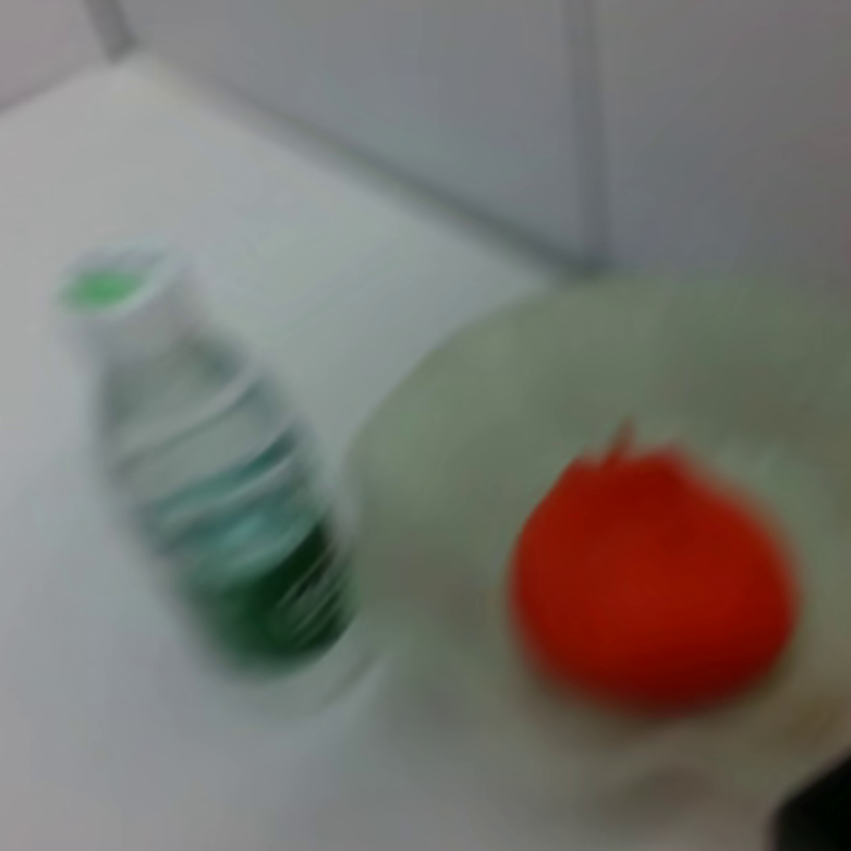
Query: What does the orange measure across in m? Return JSON.
Result: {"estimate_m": 0.09}
Query: Give me the depth of the orange. Report lengths in m. Return JSON.
Result: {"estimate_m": 0.35}
Query: Farther one, the plate or the bottle? Return JSON.
Result: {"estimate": "plate"}
